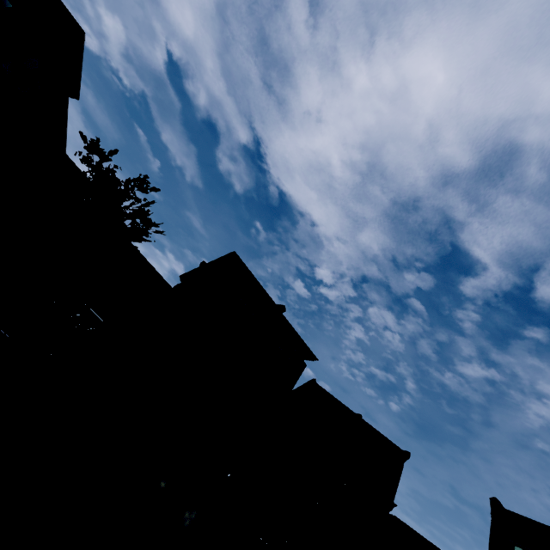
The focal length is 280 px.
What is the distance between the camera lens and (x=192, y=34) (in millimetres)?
78812

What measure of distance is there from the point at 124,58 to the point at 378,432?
332 feet

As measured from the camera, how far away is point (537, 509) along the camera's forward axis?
7738 centimetres

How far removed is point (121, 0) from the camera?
7056 centimetres

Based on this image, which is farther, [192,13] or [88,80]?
[192,13]

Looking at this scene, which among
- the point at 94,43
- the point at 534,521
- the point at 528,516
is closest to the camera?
the point at 534,521

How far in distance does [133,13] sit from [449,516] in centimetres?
16464

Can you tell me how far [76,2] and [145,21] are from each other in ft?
50.7

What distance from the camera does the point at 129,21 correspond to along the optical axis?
72.8 m

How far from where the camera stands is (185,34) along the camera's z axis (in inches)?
3078

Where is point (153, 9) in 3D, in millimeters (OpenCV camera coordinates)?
(-32722, -71572, 74000)

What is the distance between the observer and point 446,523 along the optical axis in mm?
78875

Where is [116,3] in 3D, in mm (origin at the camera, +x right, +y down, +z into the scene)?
(-40576, -69385, 70375)

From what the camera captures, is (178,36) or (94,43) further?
(178,36)

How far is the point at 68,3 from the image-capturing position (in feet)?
217

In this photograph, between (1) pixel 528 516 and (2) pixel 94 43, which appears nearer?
(2) pixel 94 43

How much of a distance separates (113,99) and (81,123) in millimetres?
11052

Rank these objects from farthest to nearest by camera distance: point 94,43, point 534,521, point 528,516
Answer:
point 528,516
point 94,43
point 534,521

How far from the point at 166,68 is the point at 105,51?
1497 centimetres

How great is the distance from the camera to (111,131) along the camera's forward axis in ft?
252

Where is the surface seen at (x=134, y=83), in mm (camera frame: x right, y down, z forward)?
(-39246, -53409, 76812)

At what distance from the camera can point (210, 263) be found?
23.2 m

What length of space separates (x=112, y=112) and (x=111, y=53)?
14.1 metres
